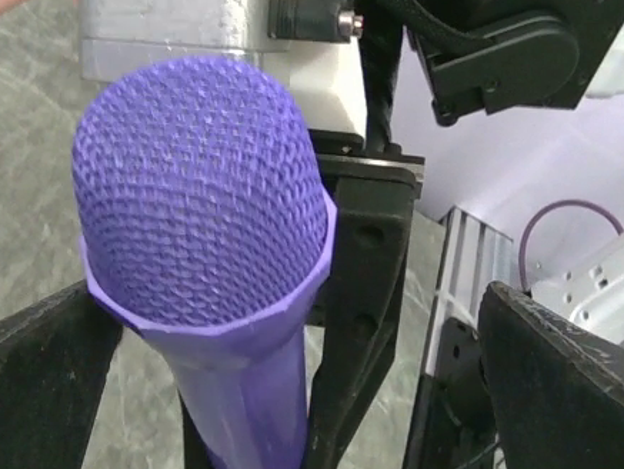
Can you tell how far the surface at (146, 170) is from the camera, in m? ~0.100 meters.
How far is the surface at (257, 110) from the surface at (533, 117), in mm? ~657 millimeters.
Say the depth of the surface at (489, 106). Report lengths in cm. ~23.6 centimeters.
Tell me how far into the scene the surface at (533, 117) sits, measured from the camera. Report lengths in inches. ~27.4 inches.
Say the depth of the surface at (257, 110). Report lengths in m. ~0.104 meters.
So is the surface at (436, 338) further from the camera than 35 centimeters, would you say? Yes.
